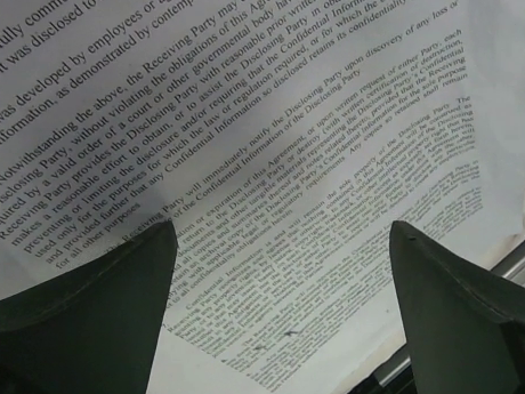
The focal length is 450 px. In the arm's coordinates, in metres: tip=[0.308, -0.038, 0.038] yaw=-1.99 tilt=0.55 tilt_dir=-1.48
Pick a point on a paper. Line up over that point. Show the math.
Paper: at (284, 77)
Going straight down, the gripper lands at: (249, 192)
Error right in the image: about 0.015 m
Error up in the image: about 0.042 m
Image right, in the arm's axes = (cos(yaw), sin(yaw)) = (cos(-1.99), sin(-1.99)) = (-0.407, -0.913)
Image up, in the arm's axes = (-sin(yaw), cos(yaw)) = (0.913, -0.407)
Move = error right * image right + error up * image up = 0.015 * (-0.407, -0.913) + 0.042 * (0.913, -0.407) = (0.032, -0.031) m
New position = tip + move = (0.308, -0.038) + (0.032, -0.031) = (0.340, -0.069) m
Distance to move = sqrt(0.032^2 + (-0.031)^2) = 0.045 m
Lined up before the move (within 0.02 m)? 0.045 >= 0.02, so no
